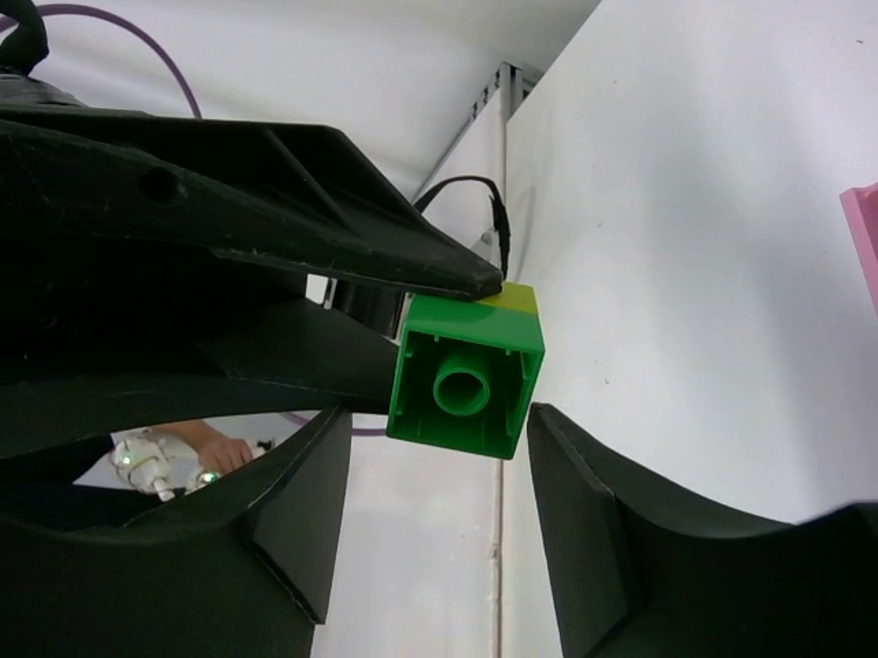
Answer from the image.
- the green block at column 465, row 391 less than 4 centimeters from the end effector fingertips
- Yes.
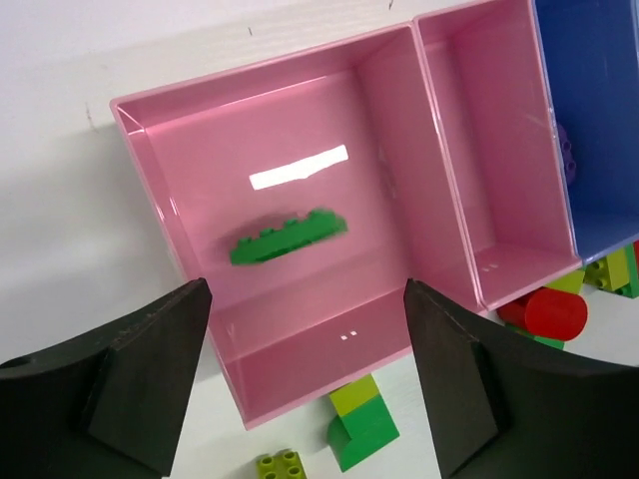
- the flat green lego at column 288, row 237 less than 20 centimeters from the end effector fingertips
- Yes.
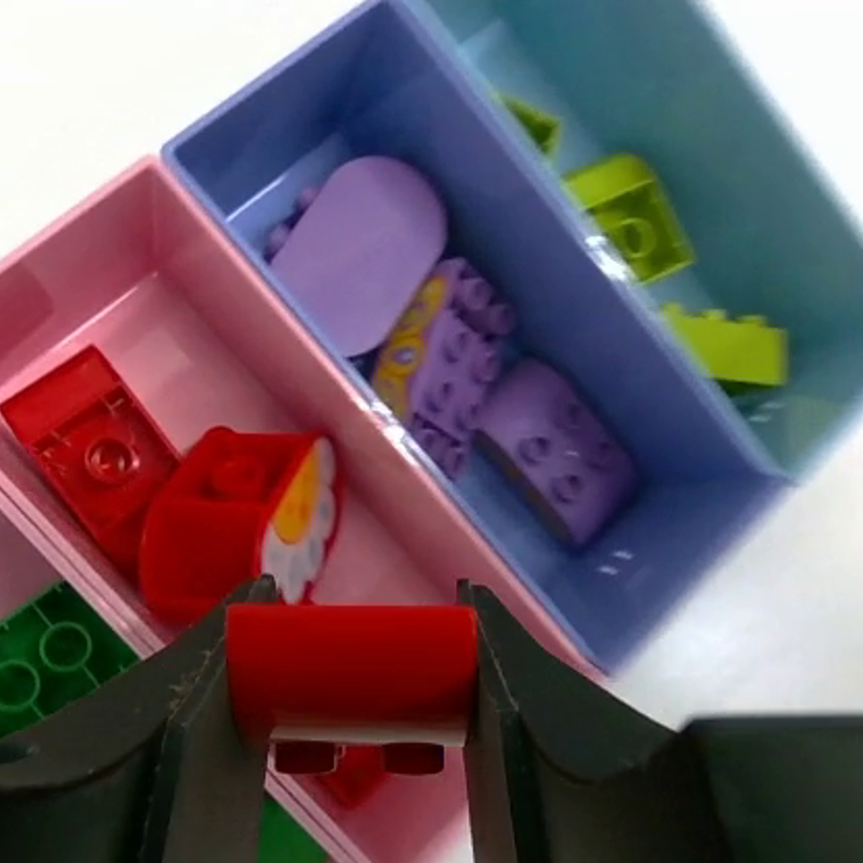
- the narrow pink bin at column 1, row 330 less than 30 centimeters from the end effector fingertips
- Yes.
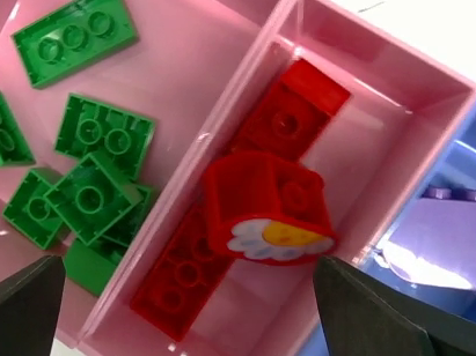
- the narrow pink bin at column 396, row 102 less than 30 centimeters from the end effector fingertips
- Yes.
